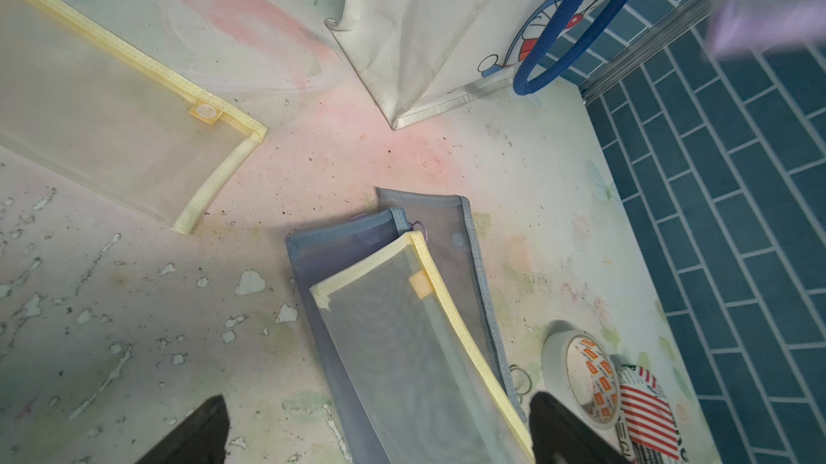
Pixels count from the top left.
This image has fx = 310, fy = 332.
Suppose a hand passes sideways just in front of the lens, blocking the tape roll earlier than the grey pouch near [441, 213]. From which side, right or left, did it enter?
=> right
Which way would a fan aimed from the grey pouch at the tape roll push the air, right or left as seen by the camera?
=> right
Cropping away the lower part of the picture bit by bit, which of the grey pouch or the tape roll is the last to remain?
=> the grey pouch
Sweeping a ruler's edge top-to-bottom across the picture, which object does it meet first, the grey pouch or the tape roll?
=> the grey pouch
